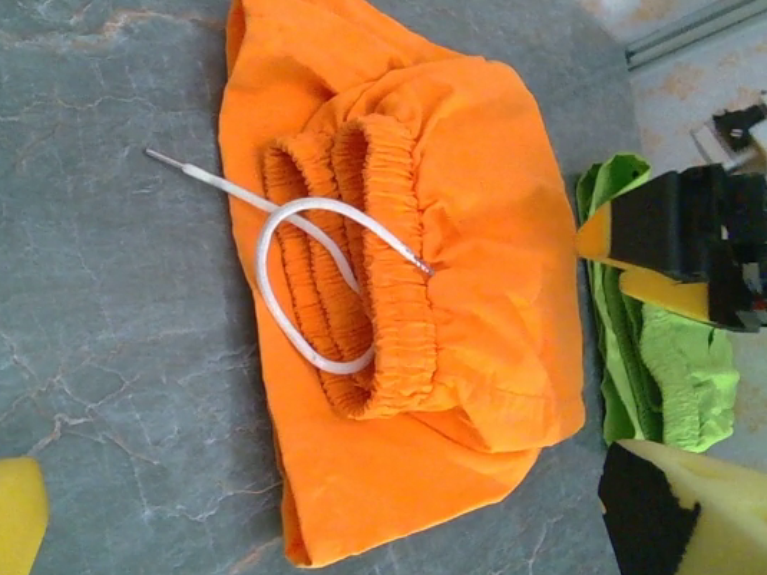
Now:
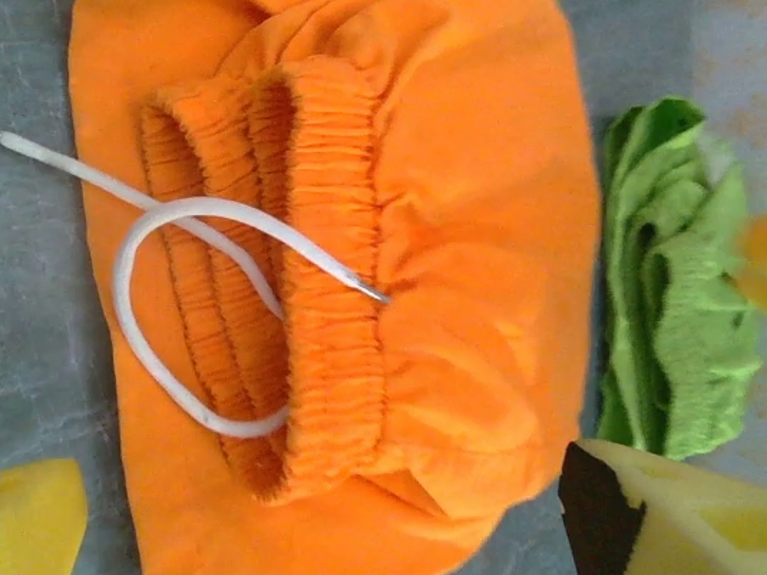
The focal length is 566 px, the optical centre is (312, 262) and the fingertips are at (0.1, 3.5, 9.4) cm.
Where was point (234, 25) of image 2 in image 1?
[313, 101]
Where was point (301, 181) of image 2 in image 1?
[373, 188]
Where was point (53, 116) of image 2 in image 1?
[208, 156]
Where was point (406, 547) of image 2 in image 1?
[458, 474]
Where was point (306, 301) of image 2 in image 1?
[381, 267]
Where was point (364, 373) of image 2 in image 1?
[422, 320]
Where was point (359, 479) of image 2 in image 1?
[417, 420]
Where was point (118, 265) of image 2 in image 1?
[259, 243]
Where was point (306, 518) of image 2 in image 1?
[384, 441]
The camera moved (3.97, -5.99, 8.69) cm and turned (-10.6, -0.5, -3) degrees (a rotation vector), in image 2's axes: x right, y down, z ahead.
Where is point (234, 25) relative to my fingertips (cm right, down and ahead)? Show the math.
Match in image 1: (313, 101)
Lens distortion: small
Corrected for the turn = (313, 101) rotated by (10.6, 0.5, 3) degrees = (330, -19)
Parallax in x = 330 - 234 = 96 px
Pixels from centre = 330 - 312 = 18 px
Depth = (focal length * move right - pixels from centre * move ahead) / parallax = (566 * 3.97 - 18 * 8.69) / 96 = (2247.02 - 156.42) / 96 = 2090.6 / 96 = 21.8 cm
Right of the camera = (x - centre x) * depth / focal length = (234 - 312) * 21.8 / 566 = -3.0 cm
Down from the camera = (y - centre y) * depth / focal length = (25 - 262) * 21.8 / 566 = -9.1 cm
Offset = (right, down, depth) - fingertips = (-3.0, -9.1, 21.8) - (0.1, 3.5, 9.4) = (-3.1, -12.6, 12.4) cm
Between the fingers? no
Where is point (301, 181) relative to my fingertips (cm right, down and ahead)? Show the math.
Match in image 1: (373, 188)
Lens distortion: small
Corrected for the turn = (373, 188) rotated by (10.6, 0.5, 3) degrees = (387, 81)
Parallax in y = 81 - 181 = -100 px
Pixels from centre = 81 - 262 = -181 px
Depth = (focal length * move down - pixels from centre * move ahead) / parallax = (566 * (-5.99) - (-181) * 8.69) / (-100) = (-3390.34 - (-1572.89)) / (-100) = -1817.45 / (-100) = 18.2 cm
Right of the camera = (x - centre x) * depth / focal length = (301 - 312) * 18.2 / 566 = -0.4 cm
Down from the camera = (y - centre y) * depth / focal length = (181 - 262) * 18.2 / 566 = -2.6 cm
Offset = (right, down, depth) - fingertips = (-0.4, -2.6, 18.2) - (0.1, 3.5, 9.4) = (-0.5, -6.1, 8.8) cm
Between the fingers? no
